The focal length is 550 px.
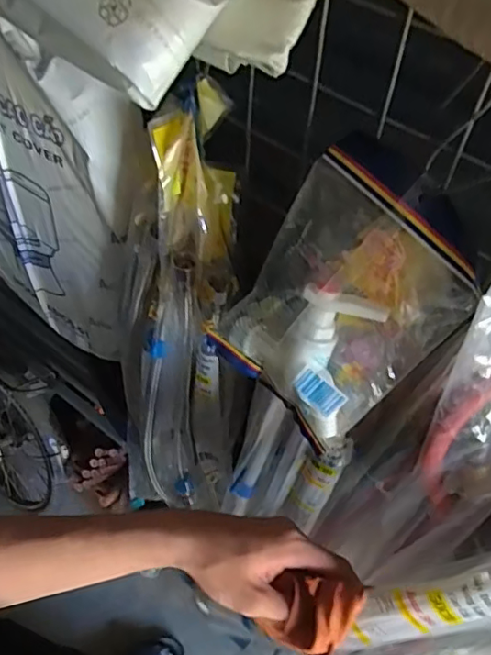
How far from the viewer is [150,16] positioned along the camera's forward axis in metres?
0.278

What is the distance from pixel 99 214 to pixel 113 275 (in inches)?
3.00

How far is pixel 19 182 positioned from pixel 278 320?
37.2cm

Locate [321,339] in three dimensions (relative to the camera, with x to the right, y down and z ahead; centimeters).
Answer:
(4.9, 1.6, 38.1)

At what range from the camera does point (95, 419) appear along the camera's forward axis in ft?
4.695

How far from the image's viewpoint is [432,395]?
1.159 ft

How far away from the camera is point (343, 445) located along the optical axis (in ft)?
1.490

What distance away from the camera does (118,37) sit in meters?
0.276

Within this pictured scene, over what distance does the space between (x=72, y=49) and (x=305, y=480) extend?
376 mm

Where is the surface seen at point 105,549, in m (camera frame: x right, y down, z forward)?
(-0.112, 0.179, 0.405)

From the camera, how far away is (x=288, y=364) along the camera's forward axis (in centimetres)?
39.5

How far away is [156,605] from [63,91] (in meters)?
1.306

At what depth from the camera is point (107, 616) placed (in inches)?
53.35

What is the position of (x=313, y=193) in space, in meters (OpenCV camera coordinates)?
(0.041, -0.078, 0.387)

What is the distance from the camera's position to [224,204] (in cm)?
47.7

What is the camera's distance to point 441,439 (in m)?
0.349
